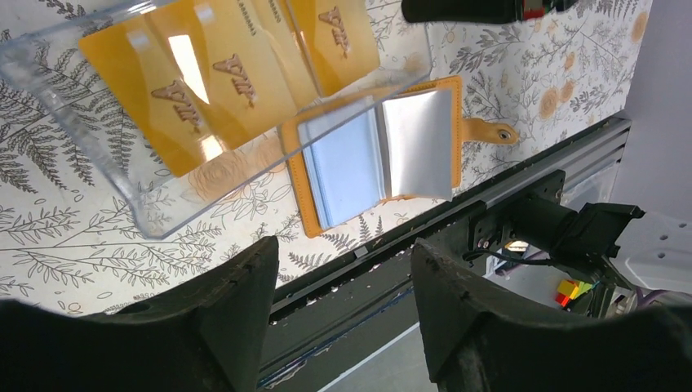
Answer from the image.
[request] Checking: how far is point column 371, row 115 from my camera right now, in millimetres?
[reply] 283 millimetres
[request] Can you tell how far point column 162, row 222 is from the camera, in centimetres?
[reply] 23.0 centimetres
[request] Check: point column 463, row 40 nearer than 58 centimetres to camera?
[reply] Yes
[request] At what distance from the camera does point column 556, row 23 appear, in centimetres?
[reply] 38.9 centimetres
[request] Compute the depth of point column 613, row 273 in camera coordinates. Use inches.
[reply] 13.9 inches
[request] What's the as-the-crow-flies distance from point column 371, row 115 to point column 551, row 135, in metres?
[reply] 0.315 metres
